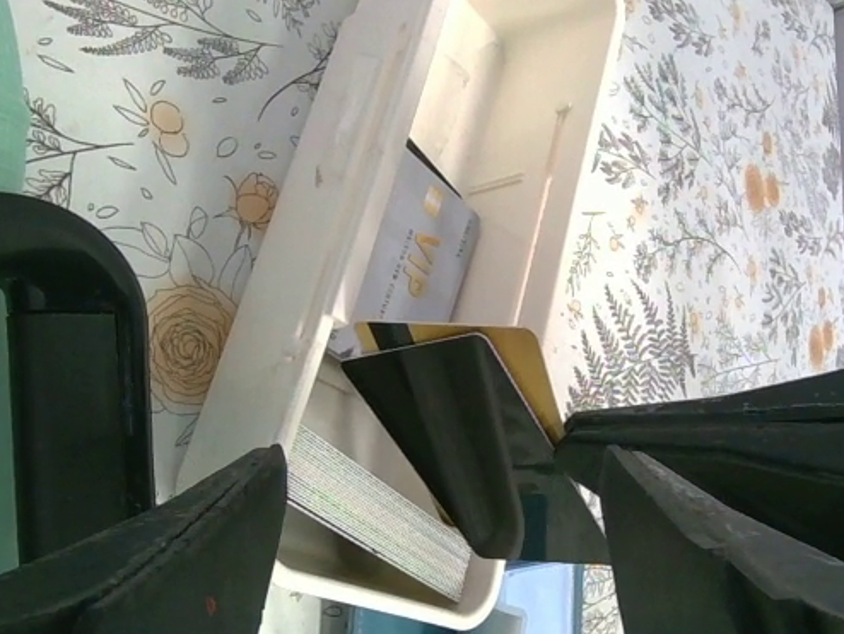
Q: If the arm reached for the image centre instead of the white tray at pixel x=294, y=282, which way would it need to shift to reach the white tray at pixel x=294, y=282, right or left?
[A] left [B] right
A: A
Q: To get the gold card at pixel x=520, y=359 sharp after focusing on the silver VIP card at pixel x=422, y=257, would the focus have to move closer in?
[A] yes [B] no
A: A
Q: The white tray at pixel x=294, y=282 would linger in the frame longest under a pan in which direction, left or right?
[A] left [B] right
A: A
